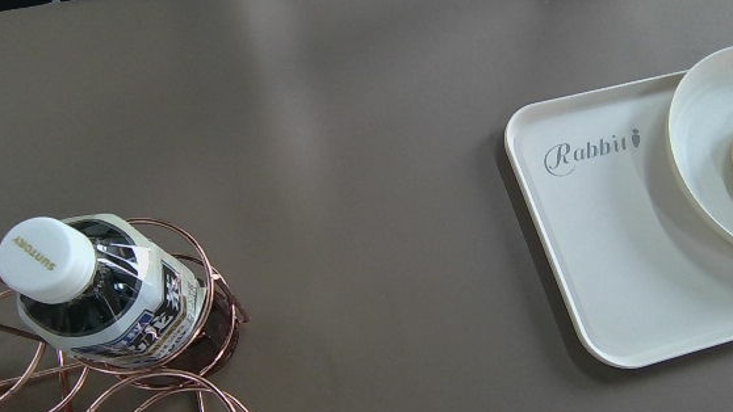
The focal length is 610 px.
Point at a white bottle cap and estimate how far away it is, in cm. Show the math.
Location: (45, 257)
Edge pixels: (28, 297), (65, 224)
Apparent span = sqrt((65 - 28)**2 + (297 - 224)**2) = 82 px
Physical span ~ 3.0 cm
Distance from the camera = focal length * physical span / apparent span = 610 * 3.0 / 82 = 22.3 cm
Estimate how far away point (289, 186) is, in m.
0.477
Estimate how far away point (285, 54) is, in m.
0.519
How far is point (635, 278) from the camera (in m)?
0.458
